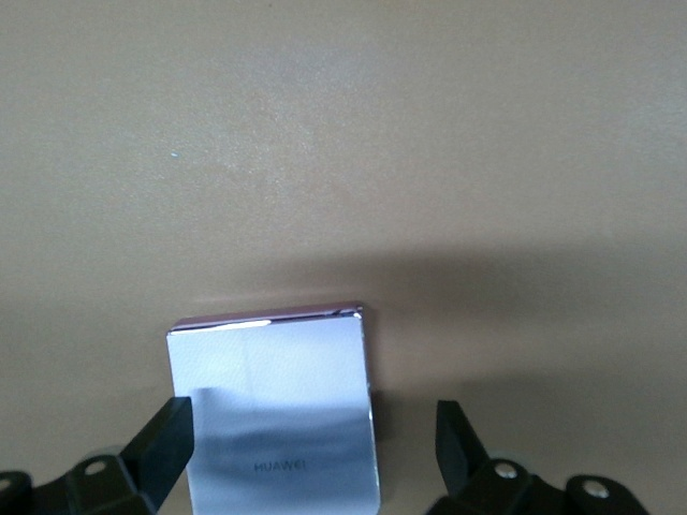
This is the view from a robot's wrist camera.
You point straight at the phone @ (274, 418) after moving 1.7 centimeters left and 0.0 centimeters down.
